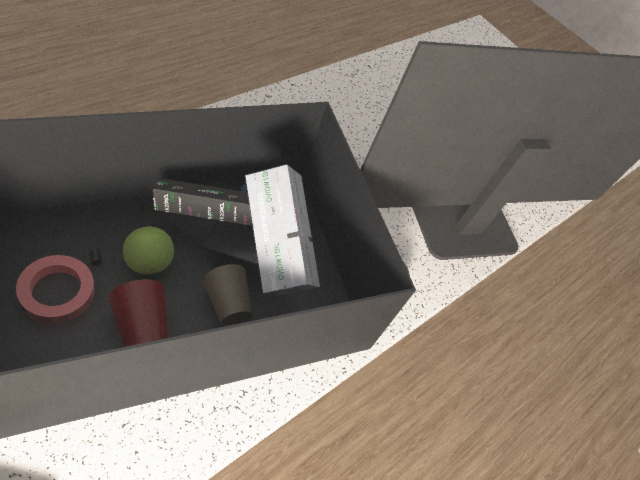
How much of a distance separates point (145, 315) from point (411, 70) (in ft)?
1.769

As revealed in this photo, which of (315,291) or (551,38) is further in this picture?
(551,38)

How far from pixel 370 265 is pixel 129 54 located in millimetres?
2019

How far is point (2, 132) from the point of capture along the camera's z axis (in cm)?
85.4

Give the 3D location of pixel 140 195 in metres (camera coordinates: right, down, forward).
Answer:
(-0.341, -0.085, 1.080)

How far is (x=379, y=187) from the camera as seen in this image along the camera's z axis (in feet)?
3.444

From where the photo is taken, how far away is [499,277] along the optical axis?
2.331m

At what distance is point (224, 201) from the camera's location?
96.8cm

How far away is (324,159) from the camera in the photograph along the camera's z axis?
1.082 meters

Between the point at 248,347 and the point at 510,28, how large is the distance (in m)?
3.268

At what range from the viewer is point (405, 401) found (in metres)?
1.922

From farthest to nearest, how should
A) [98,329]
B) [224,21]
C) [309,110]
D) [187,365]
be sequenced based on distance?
[224,21], [309,110], [98,329], [187,365]

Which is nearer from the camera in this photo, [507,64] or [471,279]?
[507,64]

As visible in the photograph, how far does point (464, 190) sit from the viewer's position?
3.690 ft

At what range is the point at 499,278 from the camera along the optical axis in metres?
2.328

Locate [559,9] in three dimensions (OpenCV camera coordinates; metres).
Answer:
(1.527, -1.470, 3.623)

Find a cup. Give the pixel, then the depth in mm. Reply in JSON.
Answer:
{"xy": [229, 293], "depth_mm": 939}

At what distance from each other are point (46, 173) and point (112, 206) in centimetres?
13.6
